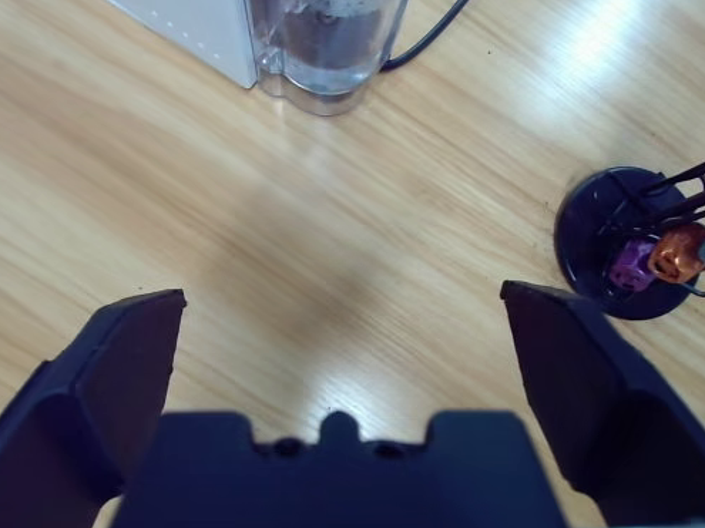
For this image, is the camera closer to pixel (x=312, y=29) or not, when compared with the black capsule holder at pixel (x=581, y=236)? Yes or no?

yes

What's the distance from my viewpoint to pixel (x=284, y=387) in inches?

10.6

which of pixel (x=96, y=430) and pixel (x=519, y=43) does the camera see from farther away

pixel (x=519, y=43)

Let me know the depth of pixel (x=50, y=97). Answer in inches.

11.3

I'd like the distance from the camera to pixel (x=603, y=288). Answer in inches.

11.8

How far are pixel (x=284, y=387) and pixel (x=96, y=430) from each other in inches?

8.0

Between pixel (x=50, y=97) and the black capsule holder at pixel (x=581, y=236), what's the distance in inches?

14.7

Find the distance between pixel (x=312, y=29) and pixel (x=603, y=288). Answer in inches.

9.8

